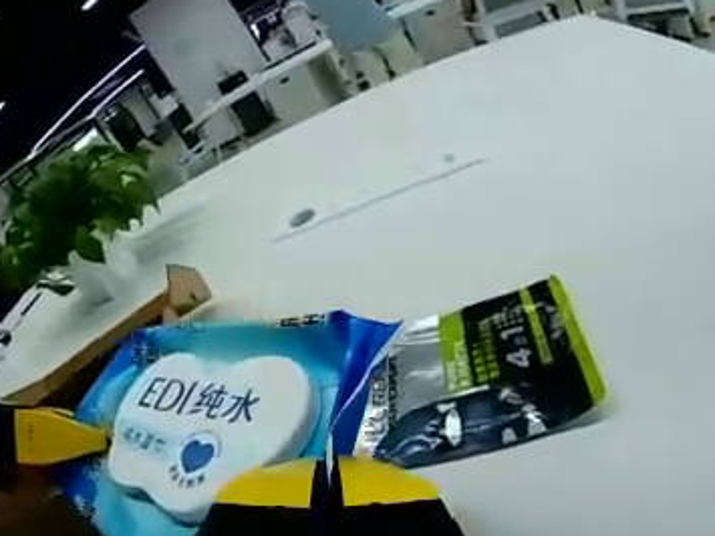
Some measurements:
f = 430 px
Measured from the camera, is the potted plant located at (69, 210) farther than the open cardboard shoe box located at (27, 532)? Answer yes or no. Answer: yes
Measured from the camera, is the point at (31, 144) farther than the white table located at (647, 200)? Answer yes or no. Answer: yes
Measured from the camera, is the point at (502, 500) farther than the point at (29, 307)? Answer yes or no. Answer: no
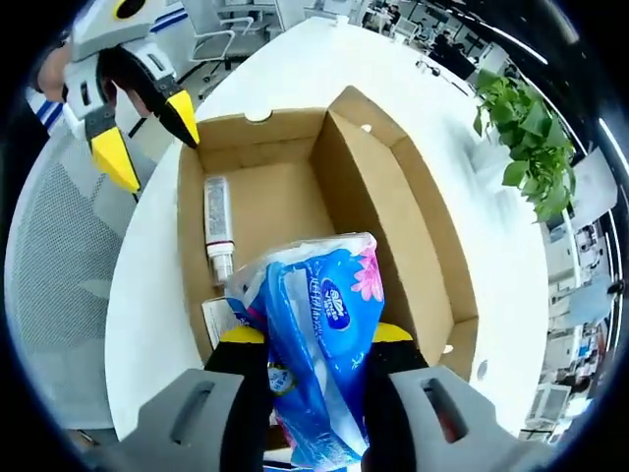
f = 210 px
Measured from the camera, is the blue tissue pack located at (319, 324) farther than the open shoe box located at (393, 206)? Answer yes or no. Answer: no
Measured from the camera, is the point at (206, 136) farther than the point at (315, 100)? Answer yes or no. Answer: no
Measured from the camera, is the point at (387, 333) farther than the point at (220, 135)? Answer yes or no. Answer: no
